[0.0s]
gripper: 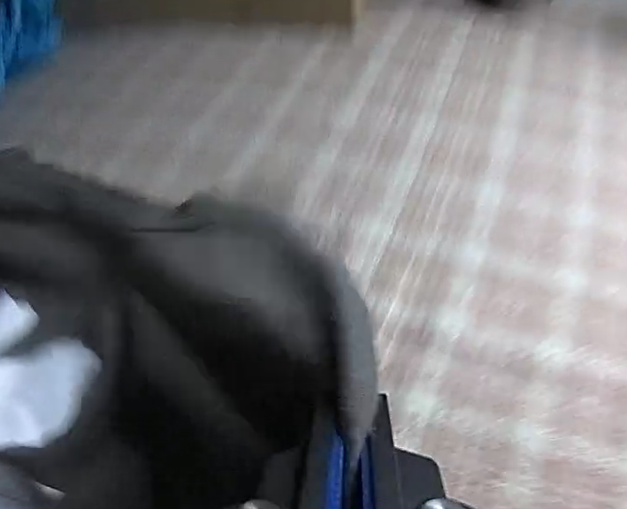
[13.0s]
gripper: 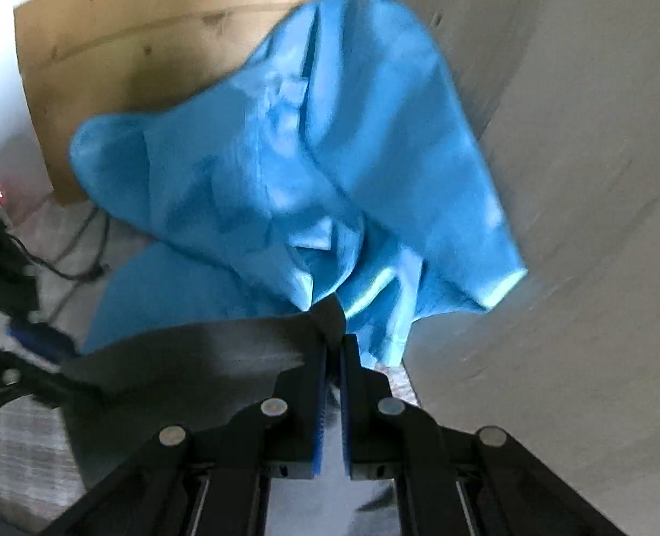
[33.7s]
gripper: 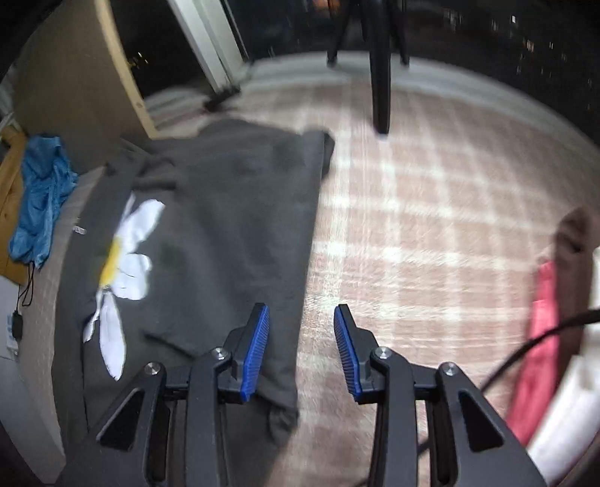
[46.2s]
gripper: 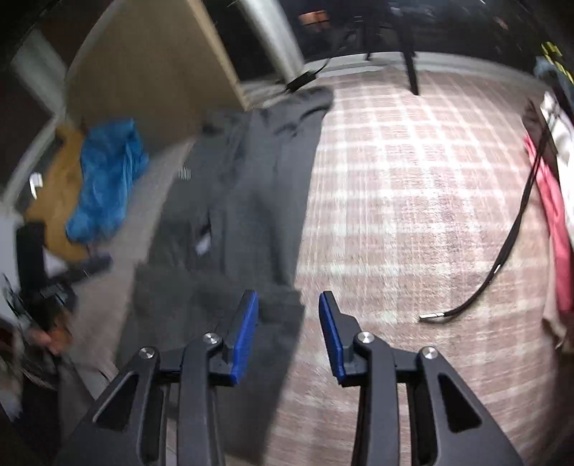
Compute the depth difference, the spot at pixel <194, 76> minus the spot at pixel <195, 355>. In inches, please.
Approx. 9.8 in.

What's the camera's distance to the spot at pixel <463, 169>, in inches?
Approx. 6.8 in.

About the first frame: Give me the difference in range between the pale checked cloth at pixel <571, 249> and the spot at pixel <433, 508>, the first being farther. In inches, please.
Approx. 7.2 in.

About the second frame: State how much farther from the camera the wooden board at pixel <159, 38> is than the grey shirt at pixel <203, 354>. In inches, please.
Approx. 3.1 in.

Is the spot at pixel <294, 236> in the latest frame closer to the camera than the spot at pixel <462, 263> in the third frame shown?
No.

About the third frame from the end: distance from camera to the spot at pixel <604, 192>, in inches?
Approx. 3.7 in.

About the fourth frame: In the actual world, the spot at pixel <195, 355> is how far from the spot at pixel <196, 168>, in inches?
Approx. 11.6 in.

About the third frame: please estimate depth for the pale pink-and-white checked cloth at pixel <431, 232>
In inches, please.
Approx. 5.9 in.

